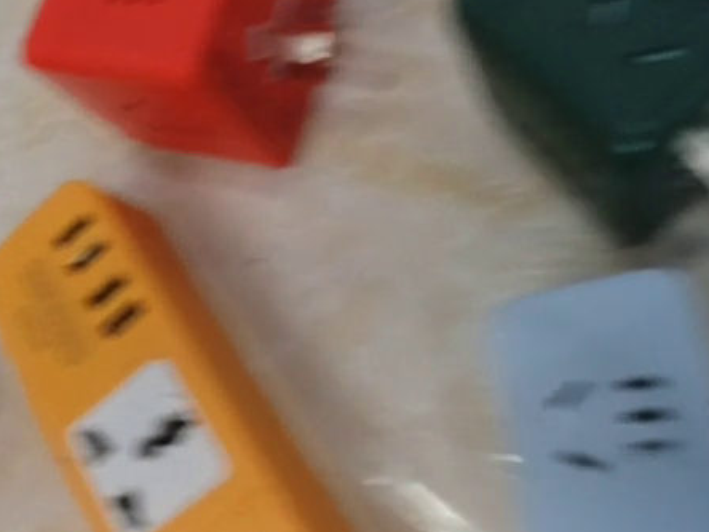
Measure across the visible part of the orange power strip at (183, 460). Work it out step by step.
Physical size ≈ 5.3 cm
Endpoints: (90, 521), (269, 406)
Apparent size = √((269 - 90)² + (521 - 406)²) = 213 px
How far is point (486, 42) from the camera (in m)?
0.159
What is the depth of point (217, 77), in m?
0.189
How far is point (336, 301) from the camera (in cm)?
21.6
